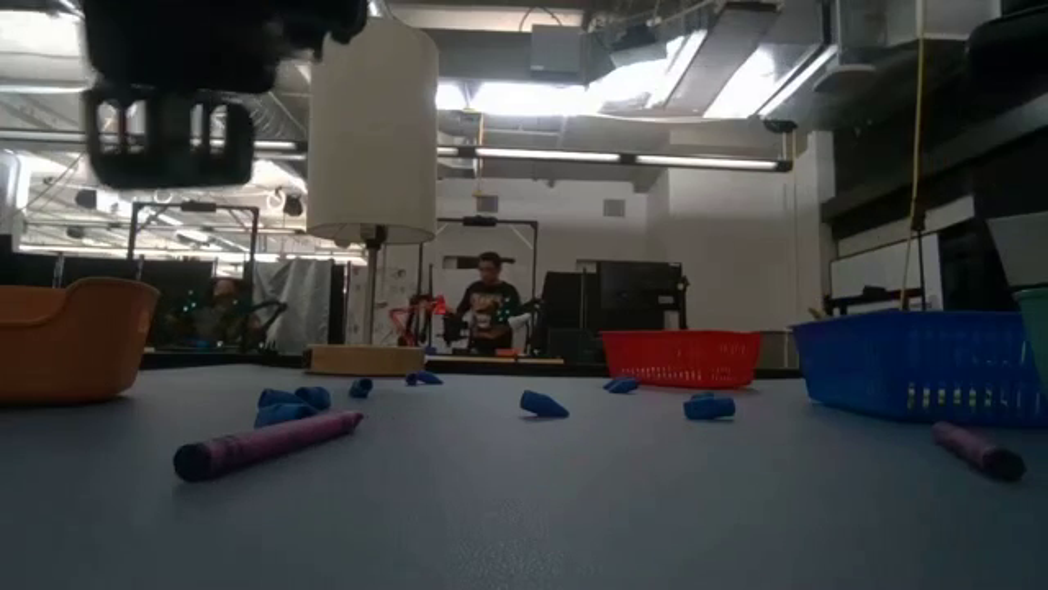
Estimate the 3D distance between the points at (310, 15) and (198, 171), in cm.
8.2
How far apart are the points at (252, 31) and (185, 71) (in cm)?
6.2
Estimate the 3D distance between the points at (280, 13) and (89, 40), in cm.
7.9
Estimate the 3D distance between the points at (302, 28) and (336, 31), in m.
0.016
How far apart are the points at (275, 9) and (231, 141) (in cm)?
5.9
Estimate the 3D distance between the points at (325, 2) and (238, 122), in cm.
6.4
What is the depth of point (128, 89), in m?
0.197
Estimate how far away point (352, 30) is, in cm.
23.8
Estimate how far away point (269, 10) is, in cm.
22.2
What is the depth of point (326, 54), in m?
0.250
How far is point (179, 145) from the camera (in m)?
0.209
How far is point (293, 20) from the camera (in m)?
0.228
